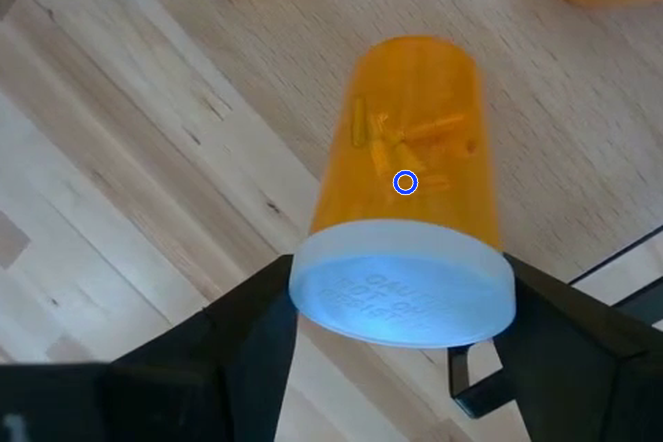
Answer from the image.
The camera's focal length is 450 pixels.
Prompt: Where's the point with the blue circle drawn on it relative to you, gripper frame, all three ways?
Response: right by 0.0 centimeters / up by 2.8 centimeters / back by 1.4 centimeters

